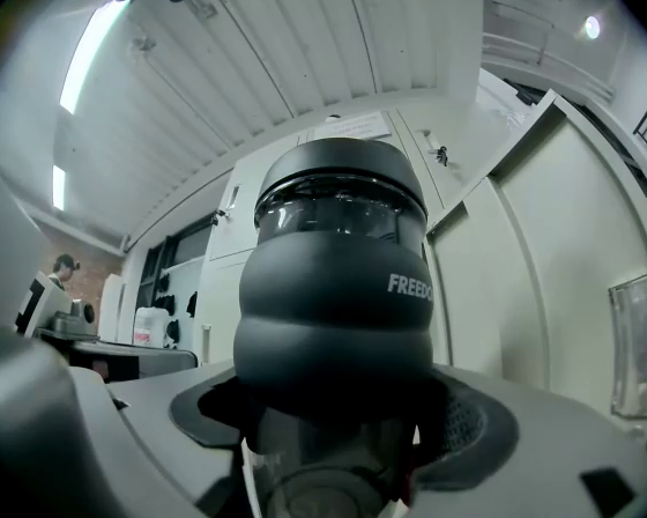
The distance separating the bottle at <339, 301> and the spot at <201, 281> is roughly 54.0 centimetres.
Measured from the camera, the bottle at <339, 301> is 6.1 centimetres away.
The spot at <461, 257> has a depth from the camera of 19.6 centimetres.
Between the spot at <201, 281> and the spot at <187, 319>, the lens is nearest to the spot at <201, 281>.
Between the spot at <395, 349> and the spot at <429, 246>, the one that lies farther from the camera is the spot at <429, 246>.
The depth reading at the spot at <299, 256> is 6.7 centimetres.
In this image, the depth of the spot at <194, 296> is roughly 170.2 centimetres.
